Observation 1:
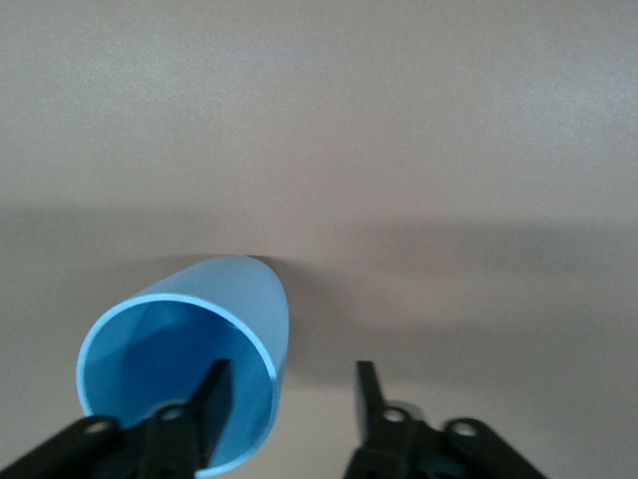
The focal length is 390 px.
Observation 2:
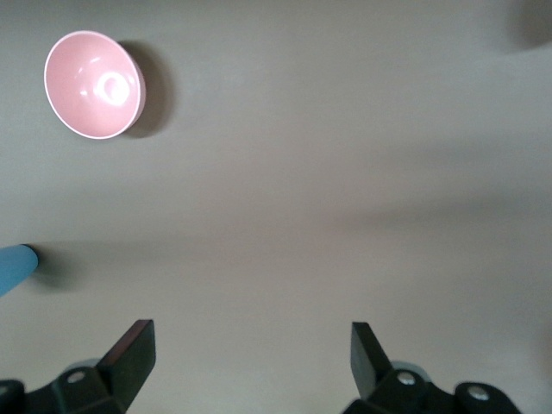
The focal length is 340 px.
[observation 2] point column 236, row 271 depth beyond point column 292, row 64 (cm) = 10.3
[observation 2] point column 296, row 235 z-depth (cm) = 52.6
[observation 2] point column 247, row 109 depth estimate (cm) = 47.7
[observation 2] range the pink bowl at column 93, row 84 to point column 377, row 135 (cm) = 41.1
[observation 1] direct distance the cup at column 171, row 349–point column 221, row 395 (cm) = 7.4
